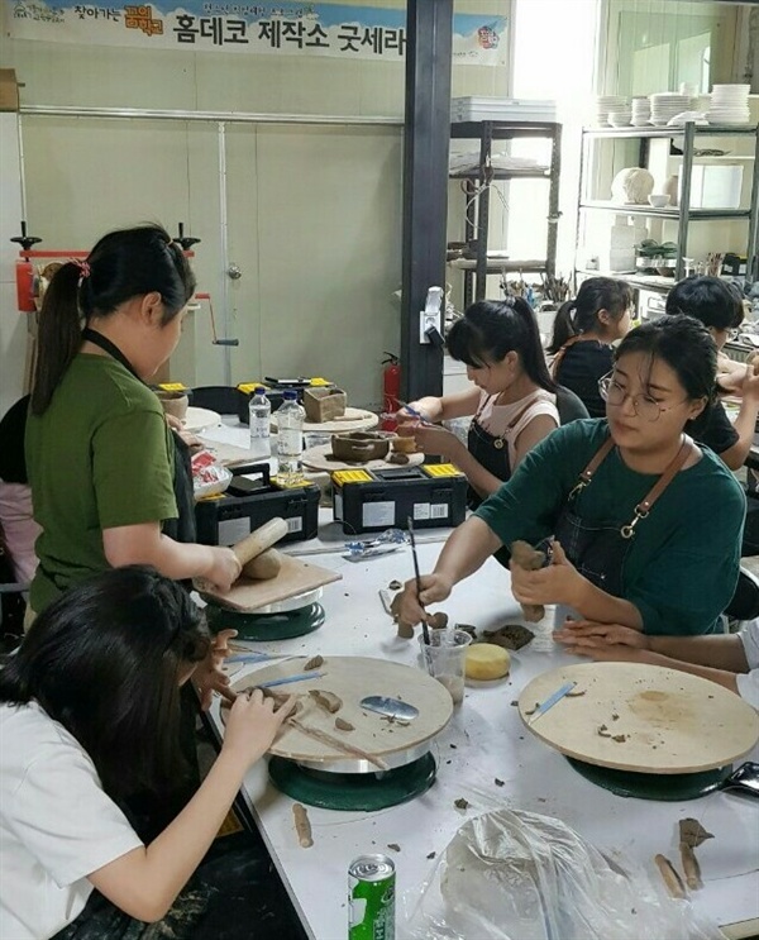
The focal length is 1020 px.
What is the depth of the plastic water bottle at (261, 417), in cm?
350.8
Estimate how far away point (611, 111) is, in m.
5.96
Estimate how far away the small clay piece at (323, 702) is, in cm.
159.8
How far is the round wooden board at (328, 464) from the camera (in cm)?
312.9
